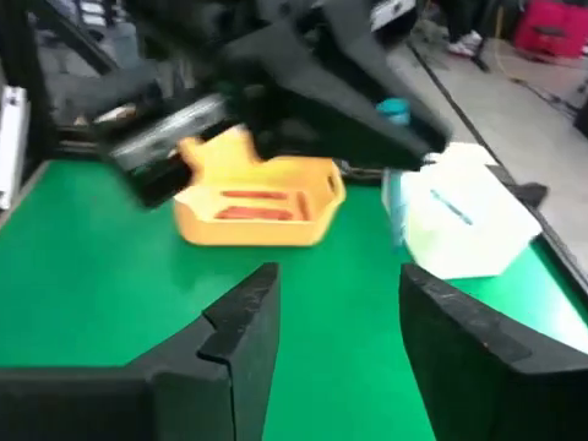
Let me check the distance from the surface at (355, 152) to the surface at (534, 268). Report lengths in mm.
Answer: 494
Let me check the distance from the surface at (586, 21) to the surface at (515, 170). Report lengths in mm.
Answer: 3065
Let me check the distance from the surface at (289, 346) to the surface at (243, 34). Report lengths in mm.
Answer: 310
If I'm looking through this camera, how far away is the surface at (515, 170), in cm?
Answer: 245.6
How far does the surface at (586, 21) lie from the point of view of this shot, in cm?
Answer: 413.9
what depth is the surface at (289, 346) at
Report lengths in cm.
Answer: 39.6
